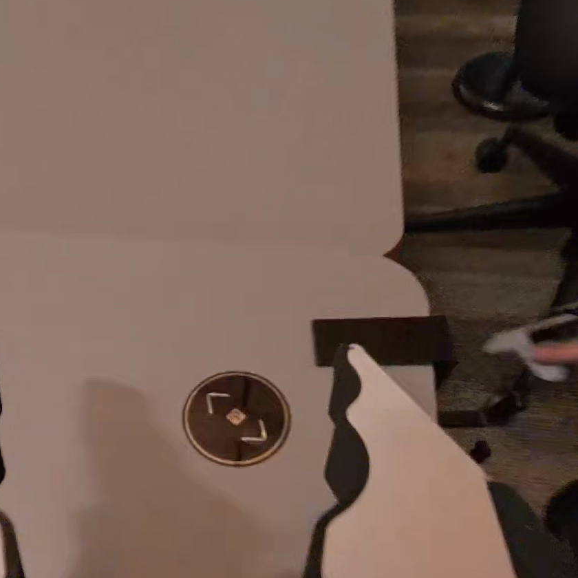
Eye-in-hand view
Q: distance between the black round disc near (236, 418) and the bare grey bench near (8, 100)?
0.263 metres
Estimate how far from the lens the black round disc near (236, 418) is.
0.179 metres
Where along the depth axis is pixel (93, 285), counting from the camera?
0.208 metres
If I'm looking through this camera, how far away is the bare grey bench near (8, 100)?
0.329 metres
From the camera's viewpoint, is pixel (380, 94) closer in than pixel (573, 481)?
yes
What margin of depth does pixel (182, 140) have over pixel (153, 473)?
0.153 metres
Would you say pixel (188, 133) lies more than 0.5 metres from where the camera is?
no
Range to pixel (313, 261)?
0.225 metres
